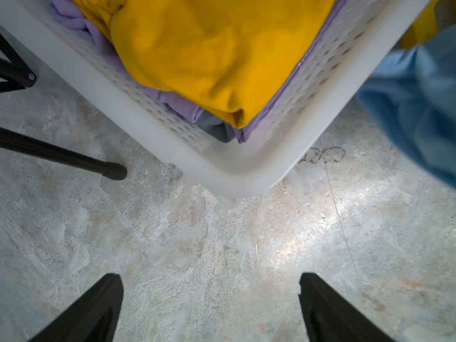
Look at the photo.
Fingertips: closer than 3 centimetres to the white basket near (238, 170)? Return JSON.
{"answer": false}
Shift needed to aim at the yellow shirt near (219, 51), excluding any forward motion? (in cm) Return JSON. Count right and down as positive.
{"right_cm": 0.5, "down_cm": -9.6}
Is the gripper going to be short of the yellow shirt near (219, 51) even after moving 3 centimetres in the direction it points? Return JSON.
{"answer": true}
